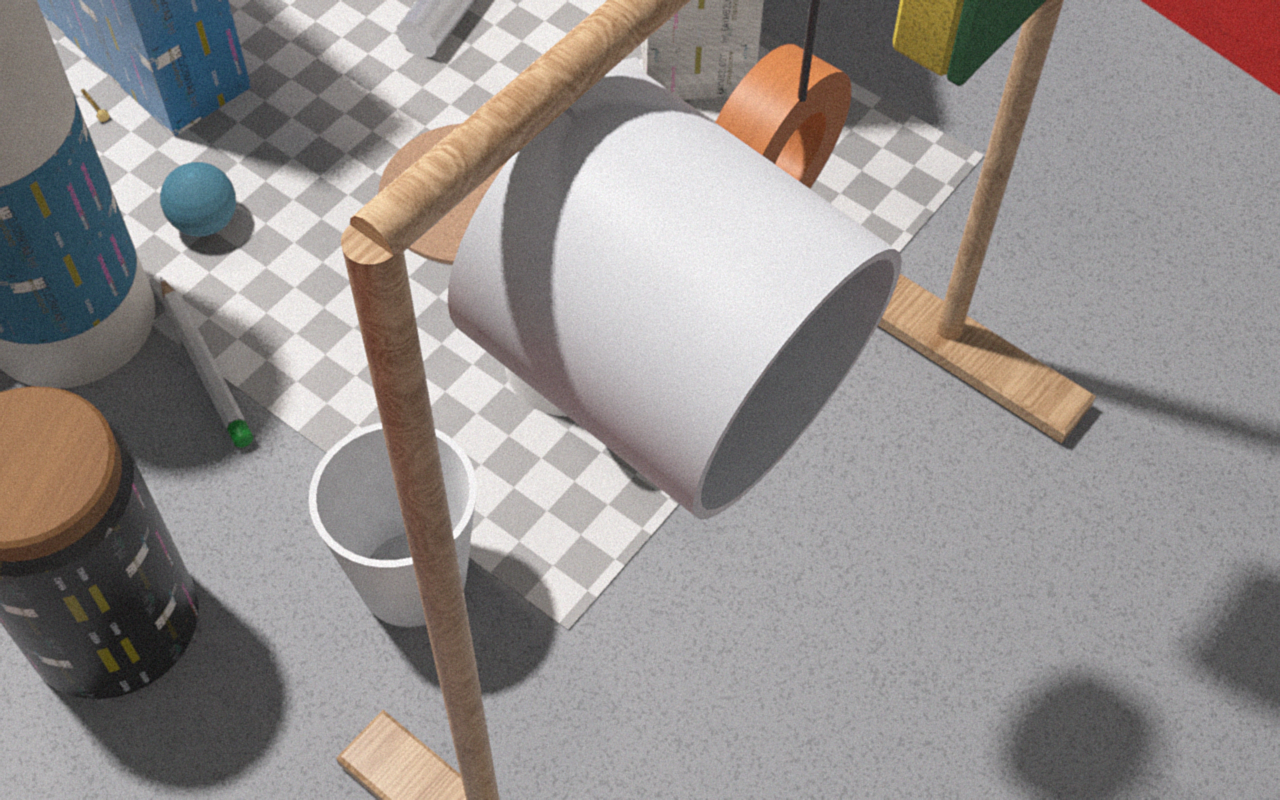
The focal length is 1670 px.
<question>Please compare the mug located at (669, 289) and the pencil and say which is nearer to the camera. Tell me briefly.</question>
<answer>It's the mug.</answer>
<question>Quick one: is the ball under 90 mm wide? Answer yes or no.</question>
<answer>yes</answer>
<question>What's the actual width across the mug located at (669, 289) in millimetres? Tell me briefly.</question>
<answer>Best guess: 78 mm.</answer>
